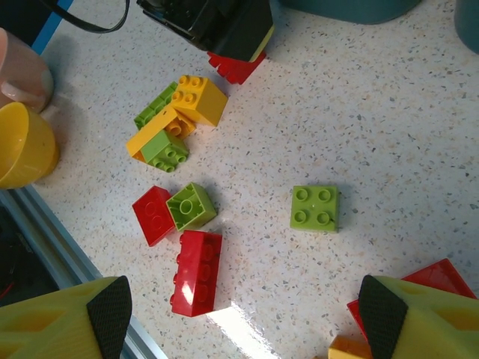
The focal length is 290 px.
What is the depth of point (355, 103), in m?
0.234
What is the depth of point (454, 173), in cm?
19.2
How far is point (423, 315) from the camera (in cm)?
6.4
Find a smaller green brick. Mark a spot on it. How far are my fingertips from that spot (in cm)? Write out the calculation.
Where the fingertips would meet: pixel (244, 291), depth ≈ 9.3 cm
Smaller green brick: pixel (315, 209), depth ≈ 20.7 cm
Ahead = object depth − fingertip depth = 20.7 − 9.3 = 11.4 cm
Right of the fingertips ≈ 5.2 cm
Down from the fingertips ≈ -1.6 cm
Total distance = √(ahead² + right² + down²) = √(11.4² + 5.2² + (-1.6)²) = 12.6 cm
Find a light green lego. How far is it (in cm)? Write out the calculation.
Pixel: (165, 151)
Edge pixels: (152, 138), (177, 165)
Size in pixels = √((177 − 152)² + (165 − 138)²) = 37 px
Real size ≈ 3.5 cm
Depth = focal length × real size ÷ size in pixels = 290 × 3.5 ÷ 37 = 27.4 cm
